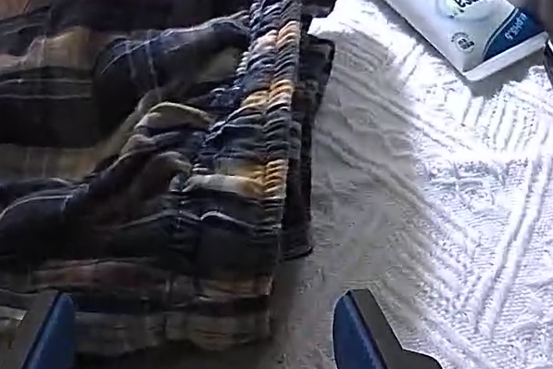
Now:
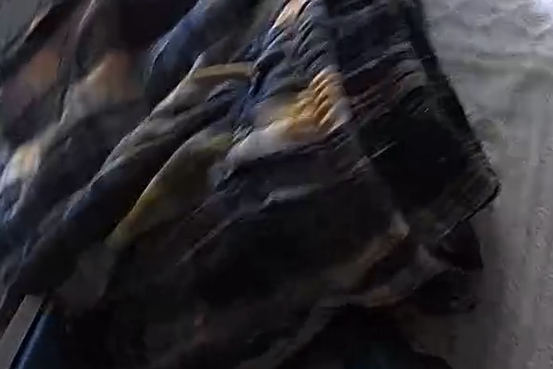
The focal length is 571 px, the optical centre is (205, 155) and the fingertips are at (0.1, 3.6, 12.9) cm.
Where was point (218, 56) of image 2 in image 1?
[179, 87]
